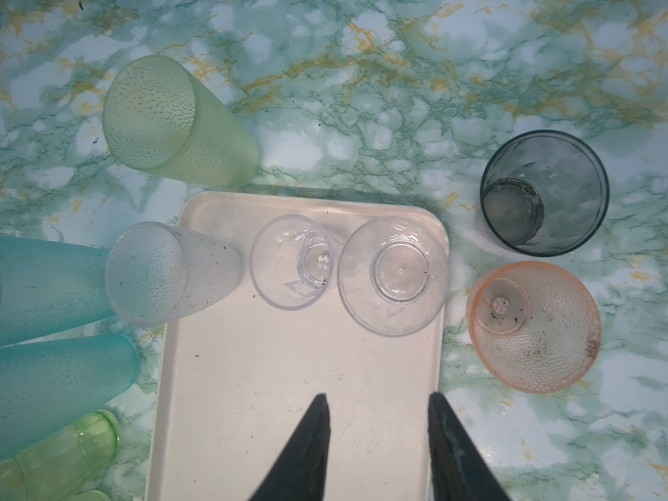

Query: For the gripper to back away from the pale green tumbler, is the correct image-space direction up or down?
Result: down
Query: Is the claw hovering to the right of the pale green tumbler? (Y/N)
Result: Y
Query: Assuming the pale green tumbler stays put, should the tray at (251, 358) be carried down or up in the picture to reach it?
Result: up
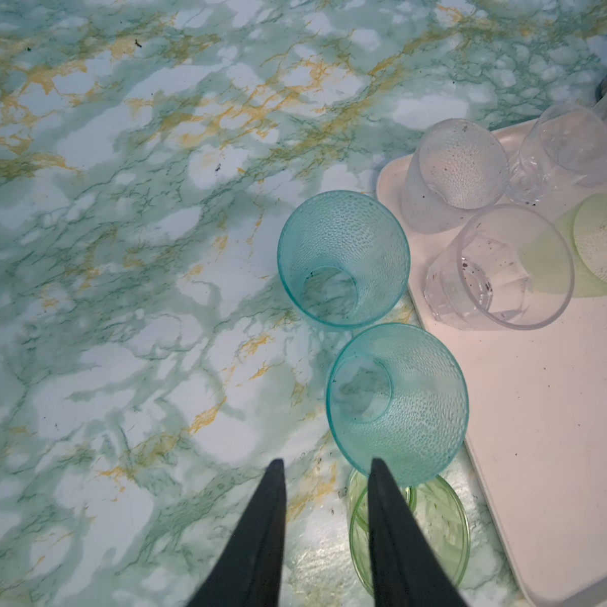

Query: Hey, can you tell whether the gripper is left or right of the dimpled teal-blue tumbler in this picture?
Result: left
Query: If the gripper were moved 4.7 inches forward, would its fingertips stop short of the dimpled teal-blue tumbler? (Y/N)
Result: Y
